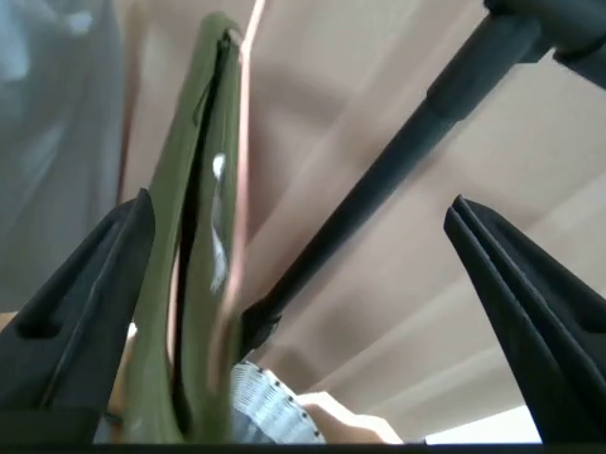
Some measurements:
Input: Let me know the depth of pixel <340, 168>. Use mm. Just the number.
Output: 627
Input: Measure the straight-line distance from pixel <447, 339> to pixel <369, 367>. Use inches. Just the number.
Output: 9.4
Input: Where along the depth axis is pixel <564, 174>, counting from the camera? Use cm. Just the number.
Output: 60.1
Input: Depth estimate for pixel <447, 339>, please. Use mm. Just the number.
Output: 890
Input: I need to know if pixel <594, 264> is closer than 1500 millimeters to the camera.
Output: Yes.
